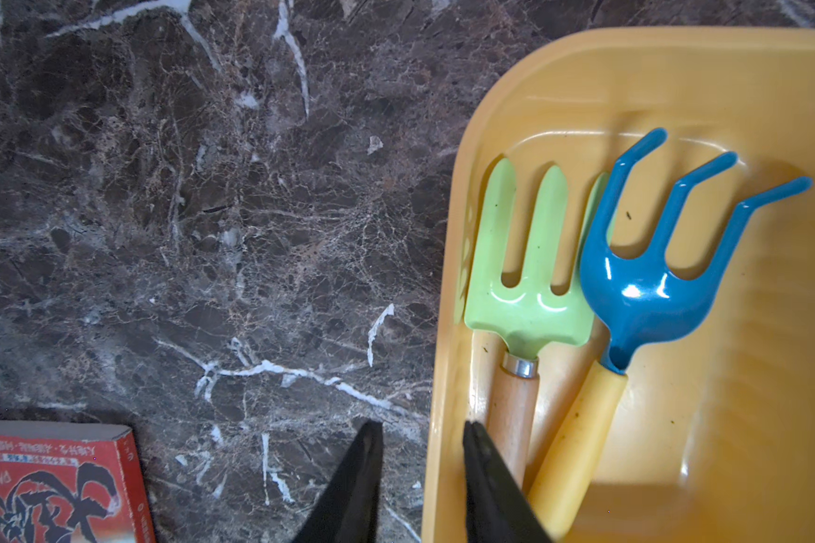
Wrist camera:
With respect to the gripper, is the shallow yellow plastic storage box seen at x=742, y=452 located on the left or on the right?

right

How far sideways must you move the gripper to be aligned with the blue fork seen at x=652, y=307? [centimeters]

right: 11.9 cm

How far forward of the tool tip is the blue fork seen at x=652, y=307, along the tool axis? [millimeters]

around 72 mm

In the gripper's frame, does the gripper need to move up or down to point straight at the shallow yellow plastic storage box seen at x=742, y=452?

down

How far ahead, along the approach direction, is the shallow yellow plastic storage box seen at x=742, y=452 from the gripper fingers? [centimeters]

around 4.0 cm

